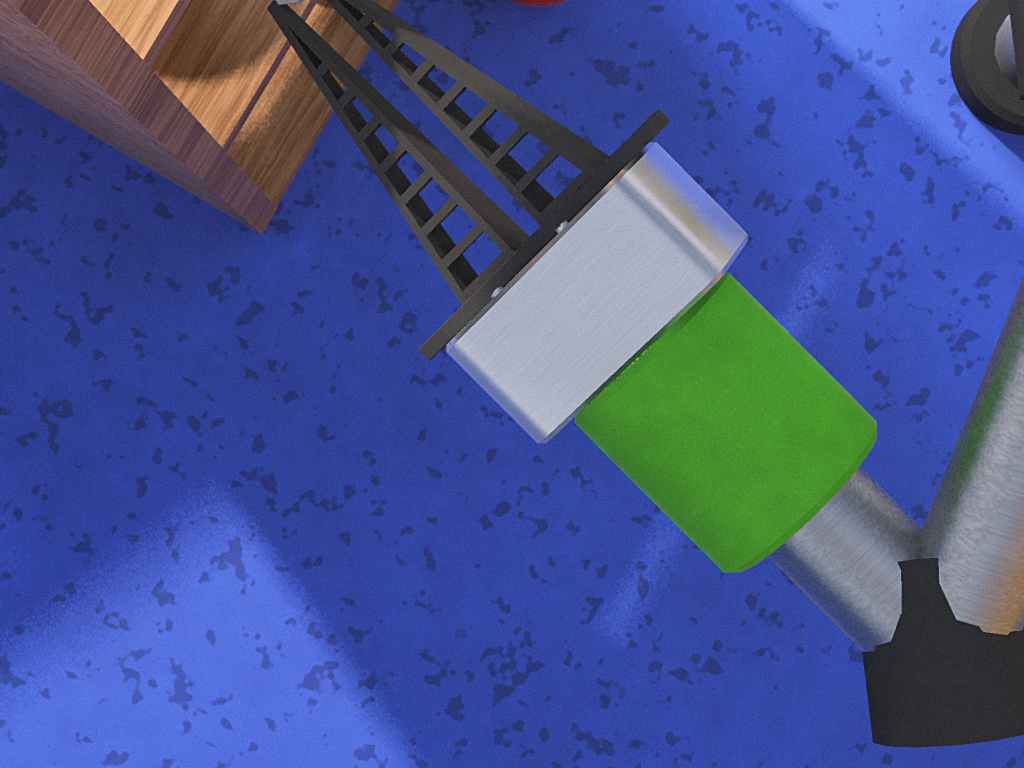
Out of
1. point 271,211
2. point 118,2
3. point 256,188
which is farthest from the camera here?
point 271,211

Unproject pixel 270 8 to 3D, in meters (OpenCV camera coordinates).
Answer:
(-0.084, -0.130, 0.789)

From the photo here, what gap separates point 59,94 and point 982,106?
464 millimetres

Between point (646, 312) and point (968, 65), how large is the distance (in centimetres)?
42.6

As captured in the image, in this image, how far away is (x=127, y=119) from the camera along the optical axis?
803 mm

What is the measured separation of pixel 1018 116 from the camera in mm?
1119

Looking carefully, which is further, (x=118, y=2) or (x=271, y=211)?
(x=271, y=211)

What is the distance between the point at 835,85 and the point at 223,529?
1.252 feet

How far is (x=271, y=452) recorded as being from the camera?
1.147 m

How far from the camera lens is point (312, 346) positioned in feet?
3.769

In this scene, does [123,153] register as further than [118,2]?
Yes

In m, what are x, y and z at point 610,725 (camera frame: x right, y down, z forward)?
(0.049, 0.171, 1.142)

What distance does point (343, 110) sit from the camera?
0.791 m

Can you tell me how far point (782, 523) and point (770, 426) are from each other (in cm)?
3.3

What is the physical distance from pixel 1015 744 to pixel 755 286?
26.4 centimetres

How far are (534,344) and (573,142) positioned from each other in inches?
2.76

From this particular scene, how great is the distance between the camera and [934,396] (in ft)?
3.767

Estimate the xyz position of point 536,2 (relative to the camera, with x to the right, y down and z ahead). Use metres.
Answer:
(0.012, -0.187, 1.119)

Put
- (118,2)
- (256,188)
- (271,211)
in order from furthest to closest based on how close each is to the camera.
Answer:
(271,211) > (256,188) > (118,2)

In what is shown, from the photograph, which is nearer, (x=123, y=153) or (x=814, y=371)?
(x=814, y=371)

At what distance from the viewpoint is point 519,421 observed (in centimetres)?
78.8

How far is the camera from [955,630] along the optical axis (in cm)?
76.9

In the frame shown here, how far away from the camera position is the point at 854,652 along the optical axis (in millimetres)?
1144
